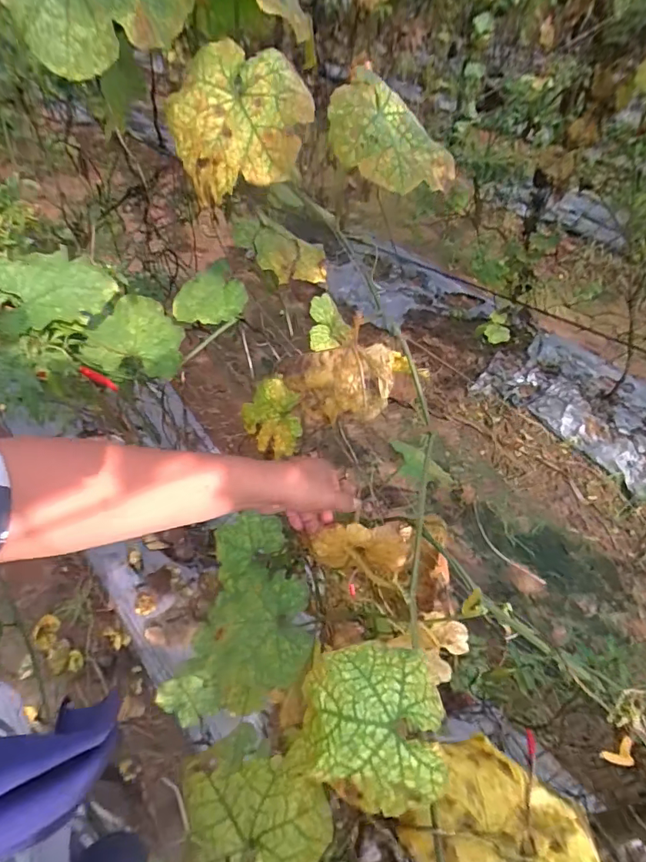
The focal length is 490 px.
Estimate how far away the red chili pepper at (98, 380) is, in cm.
47.0
